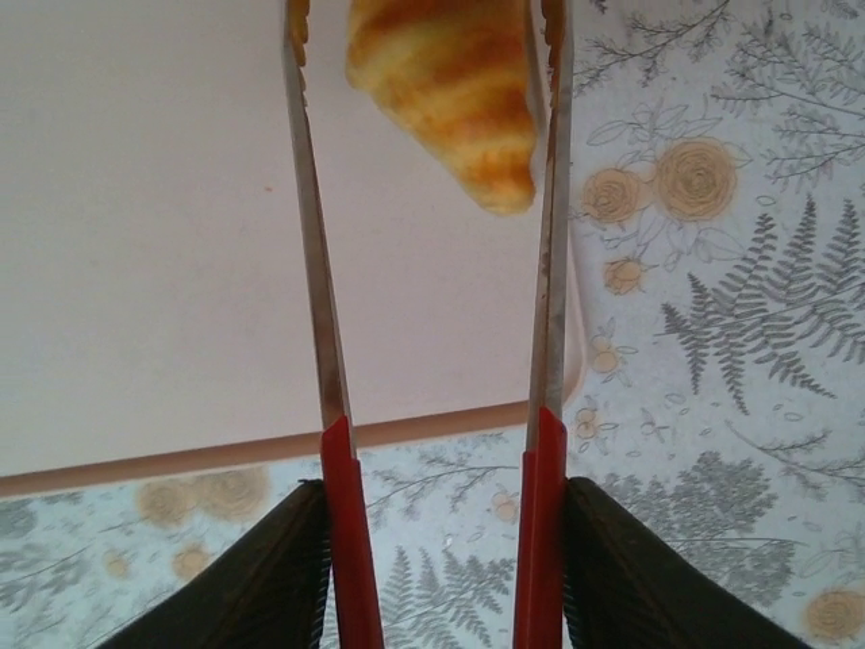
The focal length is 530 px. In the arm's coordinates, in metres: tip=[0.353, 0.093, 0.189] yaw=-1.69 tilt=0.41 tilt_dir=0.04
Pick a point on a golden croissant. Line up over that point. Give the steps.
Golden croissant: pixel (452, 96)
Where the gripper would land: (465, 369)
Error right in the picture ≈ -0.003 m
Error up in the picture ≈ 0.120 m
Picture right, in the arm's axes = (cos(yaw), sin(yaw)) = (cos(-1.69), sin(-1.69)) = (-0.119, -0.993)
Picture up, in the arm's axes = (-sin(yaw), cos(yaw)) = (0.993, -0.119)
Move = error right × picture right + error up × picture up = -0.003 × (-0.119, -0.993) + 0.120 × (0.993, -0.119) = (0.120, -0.011) m
Goal = tip + move = (0.353, 0.093) + (0.120, -0.011) = (0.473, 0.082) m
Length of the move = √(0.120² + (-0.011)²) = 0.121 m
Already lined up (within 0.02 m)? 0.121 ≥ 0.02, so no
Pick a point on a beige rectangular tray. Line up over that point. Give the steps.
Beige rectangular tray: pixel (150, 203)
Where the gripper would land: (465, 369)
Error right in the picture ≈ -0.164 m
Error up in the picture ≈ 0.088 m
Picture right, in the arm's axes = (cos(yaw), sin(yaw)) = (cos(-1.69), sin(-1.69)) = (-0.119, -0.993)
Picture up, in the arm's axes = (-sin(yaw), cos(yaw)) = (0.993, -0.119)
Move = error right × picture right + error up × picture up = -0.164 × (-0.119, -0.993) + 0.088 × (0.993, -0.119) = (0.107, 0.152) m
Goal = tip + move = (0.353, 0.093) + (0.107, 0.152) = (0.460, 0.245) m
Length of the move = √(0.107² + 0.152²) = 0.186 m
Already lined up (within 0.02 m)? 0.186 ≥ 0.02, so no
